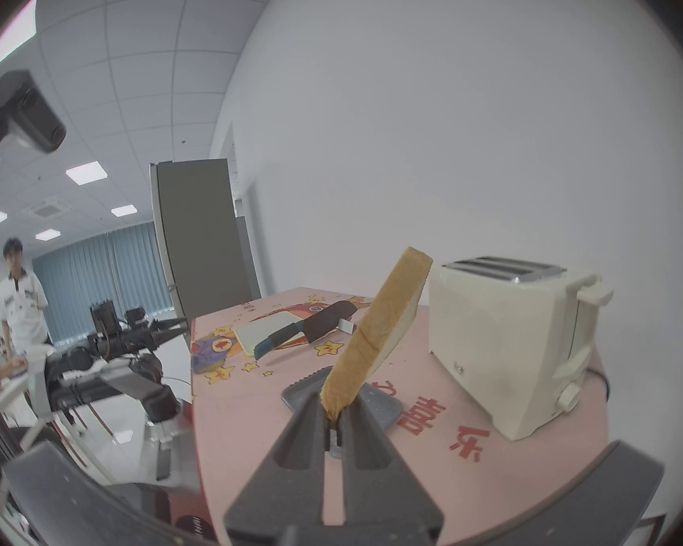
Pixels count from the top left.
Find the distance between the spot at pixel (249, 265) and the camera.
1905 millimetres
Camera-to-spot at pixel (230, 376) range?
349 millimetres
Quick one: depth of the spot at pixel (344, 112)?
623 millimetres
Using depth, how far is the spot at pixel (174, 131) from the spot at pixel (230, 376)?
3333 millimetres
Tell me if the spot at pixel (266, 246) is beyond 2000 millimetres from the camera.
no
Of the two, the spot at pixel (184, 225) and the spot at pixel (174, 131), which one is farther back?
the spot at pixel (174, 131)
